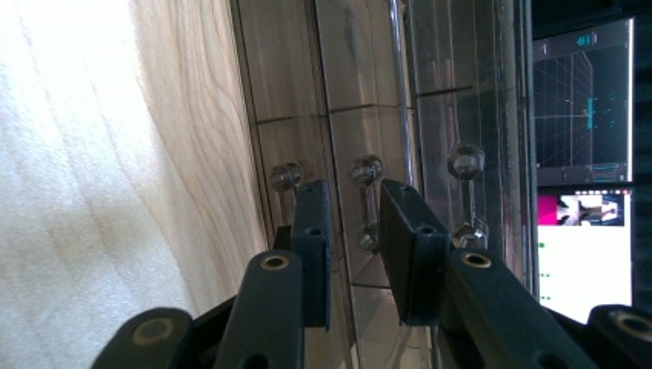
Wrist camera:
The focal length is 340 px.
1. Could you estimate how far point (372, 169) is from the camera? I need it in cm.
Its depth is about 12.0 centimeters.
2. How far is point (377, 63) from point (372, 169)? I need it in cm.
roughly 3.8 centimeters
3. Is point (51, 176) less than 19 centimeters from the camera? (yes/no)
Yes
